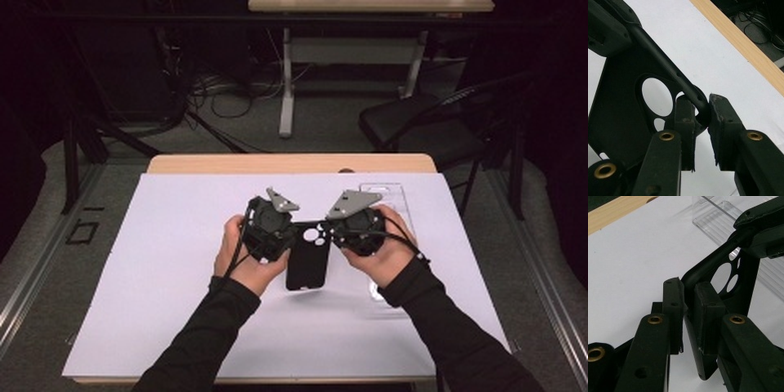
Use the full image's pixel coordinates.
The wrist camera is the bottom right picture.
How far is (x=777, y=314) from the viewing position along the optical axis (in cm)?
27.1

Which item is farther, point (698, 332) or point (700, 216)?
point (700, 216)

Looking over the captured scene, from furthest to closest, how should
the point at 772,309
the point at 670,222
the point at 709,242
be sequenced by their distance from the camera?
1. the point at 670,222
2. the point at 709,242
3. the point at 772,309

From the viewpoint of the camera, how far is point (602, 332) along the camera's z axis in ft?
0.859

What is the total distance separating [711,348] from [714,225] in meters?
0.308

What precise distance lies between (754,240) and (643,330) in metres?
0.097

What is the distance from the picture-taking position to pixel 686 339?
257 millimetres

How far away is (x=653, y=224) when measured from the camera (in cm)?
35.8

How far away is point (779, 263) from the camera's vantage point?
307 millimetres

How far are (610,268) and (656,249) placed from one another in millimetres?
91

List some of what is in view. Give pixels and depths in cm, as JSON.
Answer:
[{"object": "case", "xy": [744, 283], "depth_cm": 14.9}]

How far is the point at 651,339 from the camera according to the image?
64 millimetres

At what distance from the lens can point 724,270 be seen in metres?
0.306

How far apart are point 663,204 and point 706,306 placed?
0.365 metres

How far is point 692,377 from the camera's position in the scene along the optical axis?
0.770 ft

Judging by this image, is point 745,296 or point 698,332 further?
point 745,296

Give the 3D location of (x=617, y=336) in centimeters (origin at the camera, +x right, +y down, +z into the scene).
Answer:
(-10.4, 6.4, 25.9)

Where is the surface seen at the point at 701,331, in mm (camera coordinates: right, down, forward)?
(7, 18, 89)
